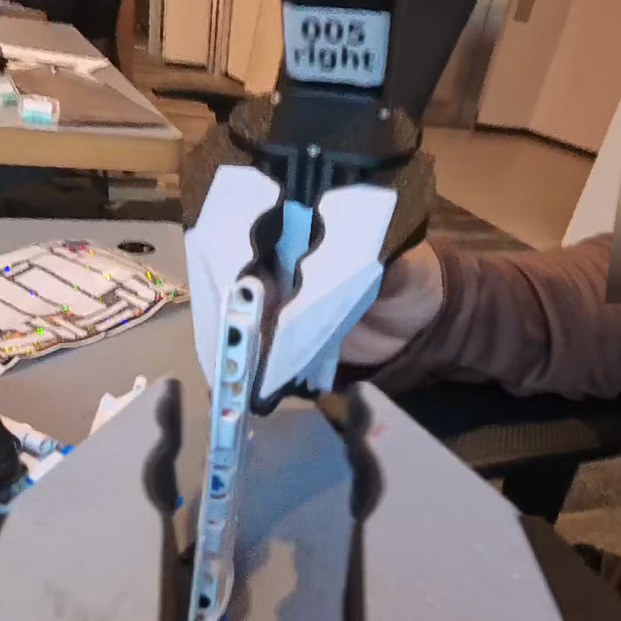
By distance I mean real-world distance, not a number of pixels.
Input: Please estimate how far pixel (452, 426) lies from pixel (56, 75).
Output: around 652 mm
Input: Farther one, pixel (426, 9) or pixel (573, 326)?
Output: pixel (426, 9)
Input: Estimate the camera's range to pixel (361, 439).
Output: around 109 mm
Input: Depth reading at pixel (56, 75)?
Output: around 778 mm
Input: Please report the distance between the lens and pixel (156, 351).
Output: around 413 mm
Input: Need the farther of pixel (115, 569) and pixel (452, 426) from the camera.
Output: pixel (452, 426)
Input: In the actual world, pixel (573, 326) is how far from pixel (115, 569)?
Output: around 348 mm
